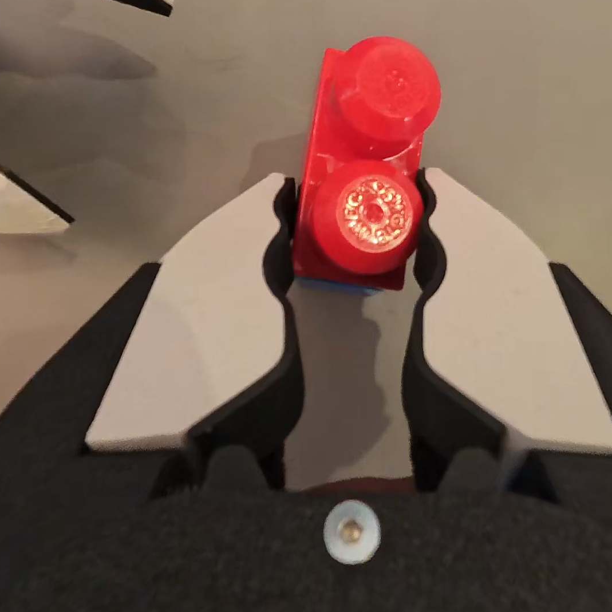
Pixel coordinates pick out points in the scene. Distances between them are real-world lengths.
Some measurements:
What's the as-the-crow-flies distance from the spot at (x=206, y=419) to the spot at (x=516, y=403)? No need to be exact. 4 cm.
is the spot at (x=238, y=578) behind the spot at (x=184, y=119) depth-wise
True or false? False.
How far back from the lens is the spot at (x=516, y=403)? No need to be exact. 7 cm.
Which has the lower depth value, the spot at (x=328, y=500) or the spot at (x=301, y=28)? The spot at (x=328, y=500).
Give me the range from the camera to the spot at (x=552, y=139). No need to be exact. 18 cm.
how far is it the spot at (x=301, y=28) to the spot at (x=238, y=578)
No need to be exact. 20 cm.
